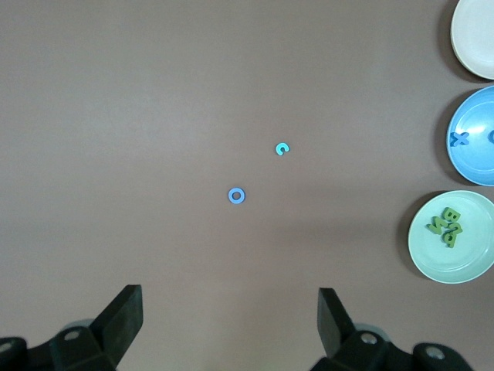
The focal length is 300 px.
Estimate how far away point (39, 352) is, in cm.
10.2
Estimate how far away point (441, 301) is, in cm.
65.4
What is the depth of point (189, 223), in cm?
62.7
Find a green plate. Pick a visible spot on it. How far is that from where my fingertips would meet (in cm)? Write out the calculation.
Where the fingertips would meet: pixel (230, 302), depth ≈ 16.4 cm
Green plate: pixel (460, 263), depth ≈ 63.8 cm
Forward = object depth − fingertip depth = 63.8 − 16.4 = 47.4 cm
Right of the fingertips ≈ 46.5 cm
Down from the fingertips ≈ 9.8 cm
Total distance = √(forward² + right² + down²) = √(47.4² + 46.5² + 9.8²) = 67.1 cm
